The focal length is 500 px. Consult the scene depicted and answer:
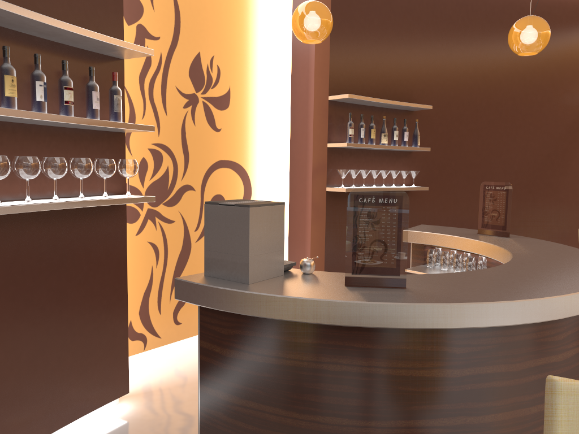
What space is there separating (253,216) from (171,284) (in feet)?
8.46

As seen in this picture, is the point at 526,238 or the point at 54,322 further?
the point at 526,238

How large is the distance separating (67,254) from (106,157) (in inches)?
24.4

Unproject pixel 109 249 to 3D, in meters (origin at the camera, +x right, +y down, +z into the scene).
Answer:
(-1.11, 0.20, 3.08)

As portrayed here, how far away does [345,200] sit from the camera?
506 centimetres

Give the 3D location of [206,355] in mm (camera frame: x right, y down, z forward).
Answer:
(-368, 614, 2228)

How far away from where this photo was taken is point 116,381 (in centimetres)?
320

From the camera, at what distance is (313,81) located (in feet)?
19.1

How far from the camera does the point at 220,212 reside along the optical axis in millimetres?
2204

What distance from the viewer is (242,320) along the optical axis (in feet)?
6.88

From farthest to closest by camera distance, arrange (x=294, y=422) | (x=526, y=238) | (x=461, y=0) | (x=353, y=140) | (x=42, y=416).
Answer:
(x=461, y=0) > (x=353, y=140) > (x=526, y=238) > (x=42, y=416) > (x=294, y=422)

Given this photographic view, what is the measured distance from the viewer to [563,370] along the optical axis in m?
2.19

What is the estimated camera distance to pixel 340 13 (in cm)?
478

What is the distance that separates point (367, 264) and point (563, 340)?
92 centimetres

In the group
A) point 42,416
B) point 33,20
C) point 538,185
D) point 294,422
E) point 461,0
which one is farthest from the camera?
point 538,185

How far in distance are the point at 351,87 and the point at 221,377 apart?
3.55m

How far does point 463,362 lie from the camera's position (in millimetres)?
1979

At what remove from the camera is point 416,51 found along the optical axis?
5.48m

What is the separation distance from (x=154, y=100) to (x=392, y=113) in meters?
2.53

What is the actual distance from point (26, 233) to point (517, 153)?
571 centimetres

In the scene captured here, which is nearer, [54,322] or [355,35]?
[54,322]

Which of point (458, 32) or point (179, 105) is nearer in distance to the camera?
point (179, 105)

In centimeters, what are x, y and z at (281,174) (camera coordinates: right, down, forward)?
(-9, -46, 549)
